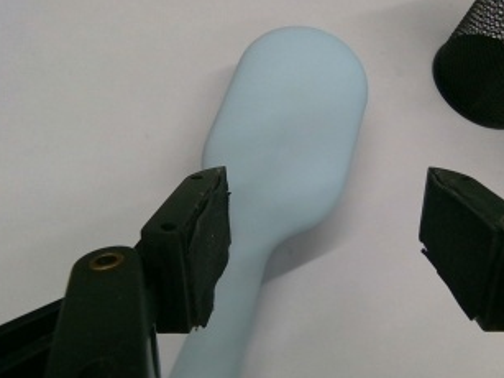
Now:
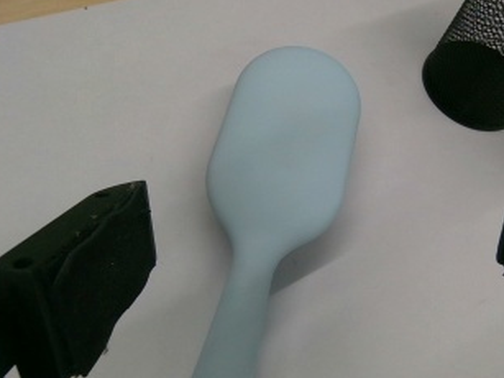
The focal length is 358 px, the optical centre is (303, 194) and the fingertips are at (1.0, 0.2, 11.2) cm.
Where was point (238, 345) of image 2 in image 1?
[226, 332]
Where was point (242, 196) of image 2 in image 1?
[239, 178]
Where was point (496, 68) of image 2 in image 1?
out of view
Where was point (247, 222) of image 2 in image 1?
[245, 206]
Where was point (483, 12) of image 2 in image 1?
[502, 0]
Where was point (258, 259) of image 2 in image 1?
[253, 244]
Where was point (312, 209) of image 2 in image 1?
[311, 197]
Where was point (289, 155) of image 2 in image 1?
[291, 139]
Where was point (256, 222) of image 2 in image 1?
[253, 206]
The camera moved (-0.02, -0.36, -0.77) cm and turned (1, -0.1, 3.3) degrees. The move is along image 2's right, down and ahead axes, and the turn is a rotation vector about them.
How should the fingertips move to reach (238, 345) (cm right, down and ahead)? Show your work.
Same point in image 1: (226, 332)
Lens distortion: small
Without the rotation = (226, 332) rotated by (-1, 0.1, -3.3) degrees = (234, 343)
Disparity in x = 234 - 238 = -4 px, too small to triangulate
Depth by eye ≈ 15.6 cm
Right of the camera = (x - centre x) · depth / focal length = (238 - 303) · 15.6 / 358 = -2.8 cm
Down from the camera = (y - centre y) · depth / focal length = (345 - 194) · 15.6 / 358 = 6.6 cm
From the fingertips = (right, down, depth) - fingertips = (-2.8, 6.6, 15.6) - (1.0, 0.2, 11.2) = (-3.8, 6.4, 4.4) cm
Would closing now pinch that exact spot? no
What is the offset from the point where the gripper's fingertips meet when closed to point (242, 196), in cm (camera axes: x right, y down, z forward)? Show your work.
Same point in image 1: (239, 178)
Lens distortion: small
Without the rotation = (239, 178) rotated by (-1, 0.1, -3.3) degrees = (239, 188)
Disparity in y = 188 - 196 = -8 px, too small to triangulate
Depth by eye ≈ 17.4 cm
Right of the camera = (x - centre x) · depth / focal length = (242 - 303) · 17.4 / 358 = -3.0 cm
Down from the camera = (y - centre y) · depth / focal length = (196 - 194) · 17.4 / 358 = 0.1 cm
From the fingertips = (right, down, depth) - fingertips = (-3.0, 0.1, 17.4) - (1.0, 0.2, 11.2) = (-4.0, -0.1, 6.2) cm
Would closing now pinch that exact spot? no
